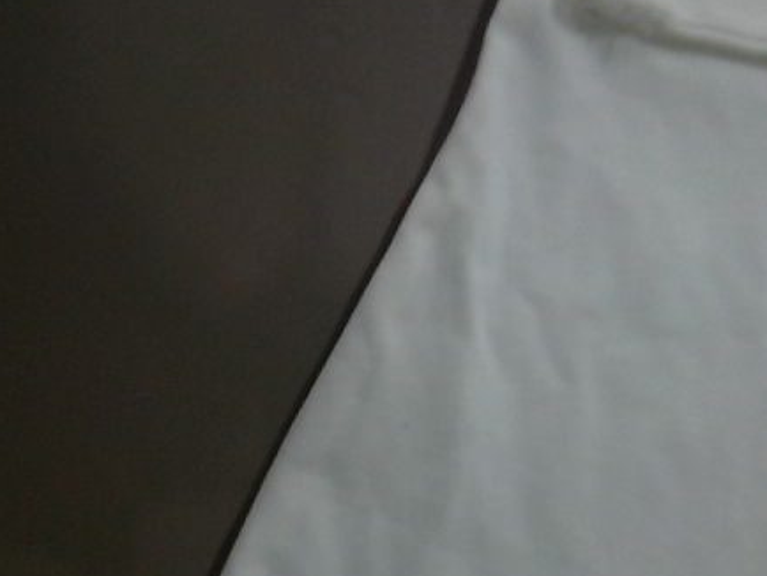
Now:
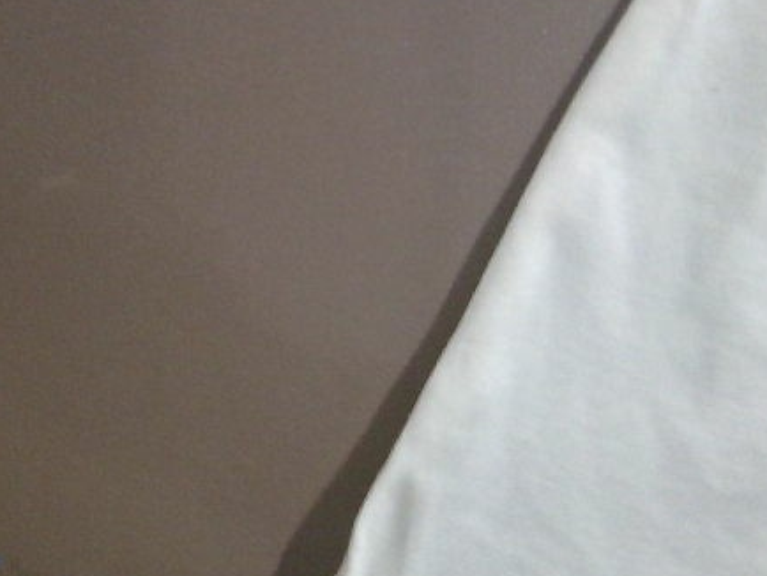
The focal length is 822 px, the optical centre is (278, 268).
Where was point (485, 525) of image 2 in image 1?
out of view
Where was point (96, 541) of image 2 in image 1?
out of view
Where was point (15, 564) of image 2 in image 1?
out of view
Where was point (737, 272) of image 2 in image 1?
out of view
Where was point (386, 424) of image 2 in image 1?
out of view
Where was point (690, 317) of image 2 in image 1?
out of view
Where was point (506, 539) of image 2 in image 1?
out of view
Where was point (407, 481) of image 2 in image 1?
out of view
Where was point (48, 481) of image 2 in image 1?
out of view
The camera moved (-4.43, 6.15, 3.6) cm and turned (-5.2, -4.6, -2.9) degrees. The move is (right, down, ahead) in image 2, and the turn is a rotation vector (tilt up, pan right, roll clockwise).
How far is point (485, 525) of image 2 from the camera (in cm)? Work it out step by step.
Match in image 1: out of view, so can't triangulate
Depth ≈ 17.0 cm
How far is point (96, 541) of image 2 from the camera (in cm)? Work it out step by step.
Match in image 1: out of view, so can't triangulate
Depth ≈ 16.8 cm
